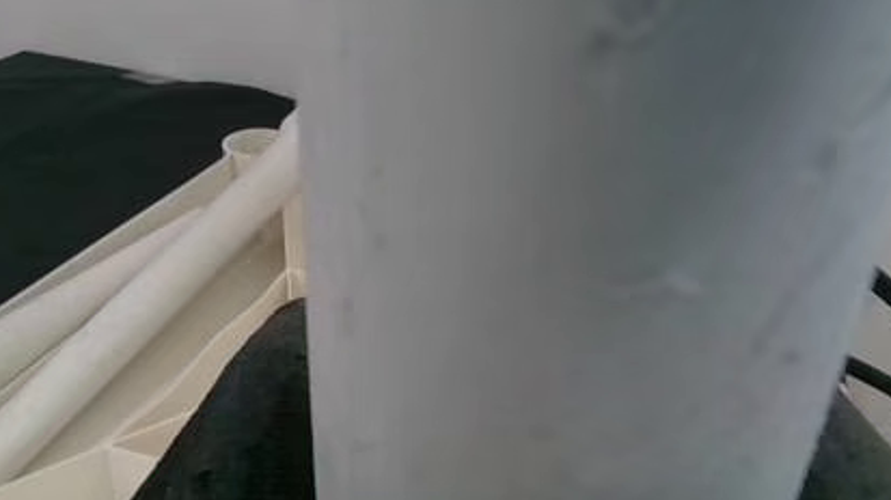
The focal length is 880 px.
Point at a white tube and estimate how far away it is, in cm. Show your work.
Location: (143, 309)
Edge pixels: (92, 317), (132, 357)
Size in pixels = sqrt((132 - 92)^2 + (357 - 317)^2) = 57 px
Physical size ≈ 2.9 cm
Distance = focal length * physical size / size in pixels = 880 * 2.9 / 57 = 44.8 cm
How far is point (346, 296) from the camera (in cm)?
6.2
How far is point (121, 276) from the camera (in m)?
0.49
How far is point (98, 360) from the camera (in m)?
0.43
